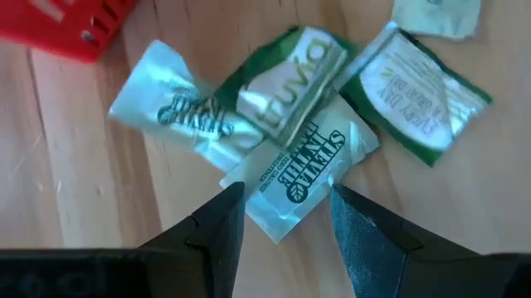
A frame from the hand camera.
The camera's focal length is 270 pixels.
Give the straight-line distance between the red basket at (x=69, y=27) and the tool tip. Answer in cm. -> 11 cm
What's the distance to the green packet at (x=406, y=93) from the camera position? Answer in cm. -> 11 cm
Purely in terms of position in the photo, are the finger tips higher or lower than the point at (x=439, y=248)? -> higher
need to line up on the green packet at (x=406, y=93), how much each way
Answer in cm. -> 5 cm to the right; 4 cm up
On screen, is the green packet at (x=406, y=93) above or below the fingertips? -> above
